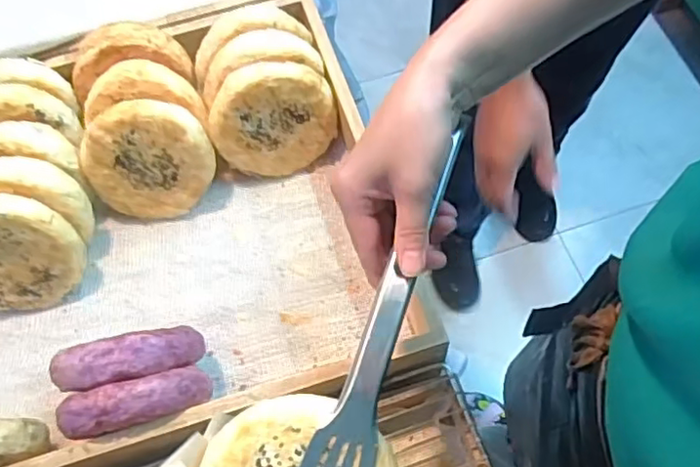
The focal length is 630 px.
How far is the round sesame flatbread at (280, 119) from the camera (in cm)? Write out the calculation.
Opposite edges: (207, 119), (338, 119)
True size ≈ 12.5 cm
Size in pixels = 338 - 207 = 131 px
Distance = focal length * true size / size in pixels = 630 * 12.5 / 131 = 60.1 cm
